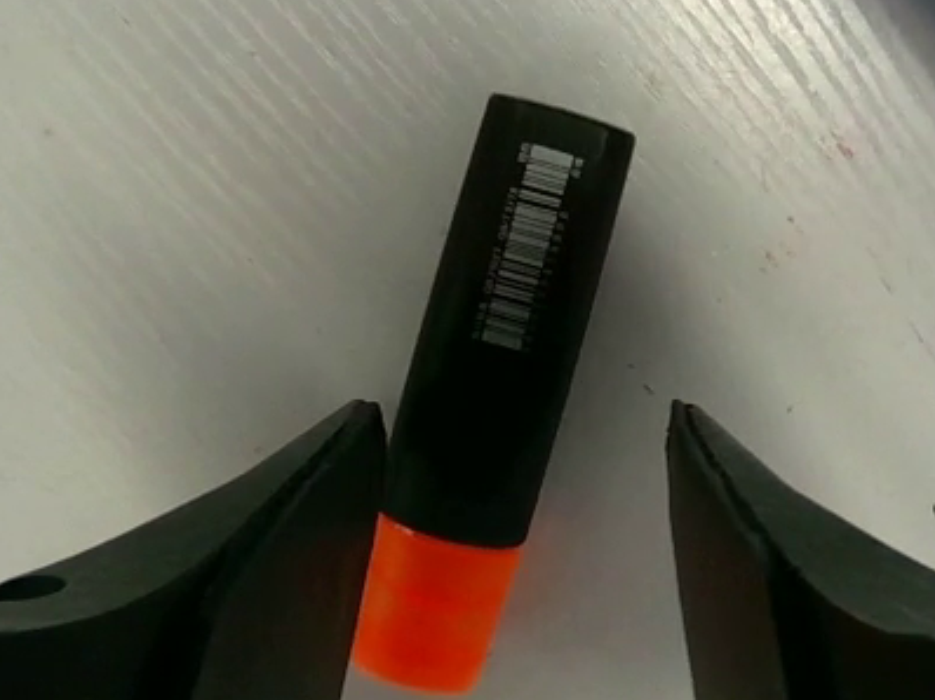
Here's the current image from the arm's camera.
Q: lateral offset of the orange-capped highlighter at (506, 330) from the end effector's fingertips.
Left: 0.3 centimeters.
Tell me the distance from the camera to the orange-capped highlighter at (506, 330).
About 14.6 centimeters.
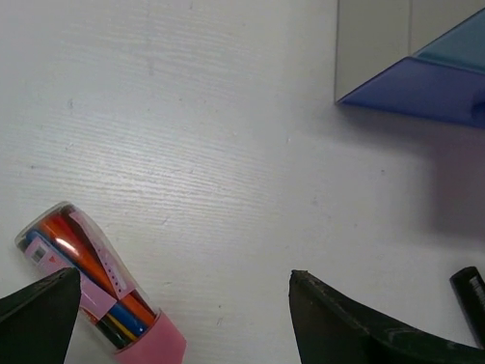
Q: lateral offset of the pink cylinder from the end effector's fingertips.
Left: 5.1 centimeters.
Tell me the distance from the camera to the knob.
About 29.5 centimeters.
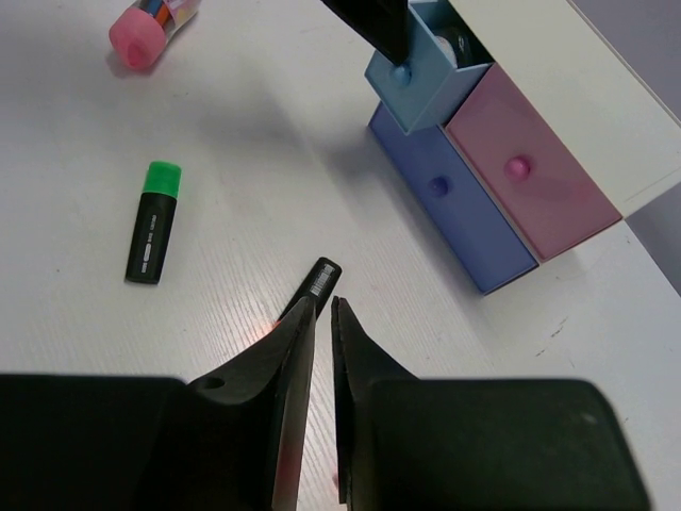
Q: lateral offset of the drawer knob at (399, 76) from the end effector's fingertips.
Right: 5.1 centimeters.
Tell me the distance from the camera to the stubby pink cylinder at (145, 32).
About 37.7 centimeters.
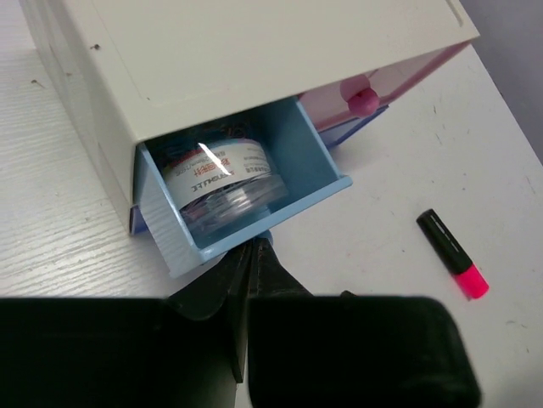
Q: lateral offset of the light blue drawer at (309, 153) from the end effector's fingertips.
Right: 2.5 centimeters.
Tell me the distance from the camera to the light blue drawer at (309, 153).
About 15.3 centimeters.
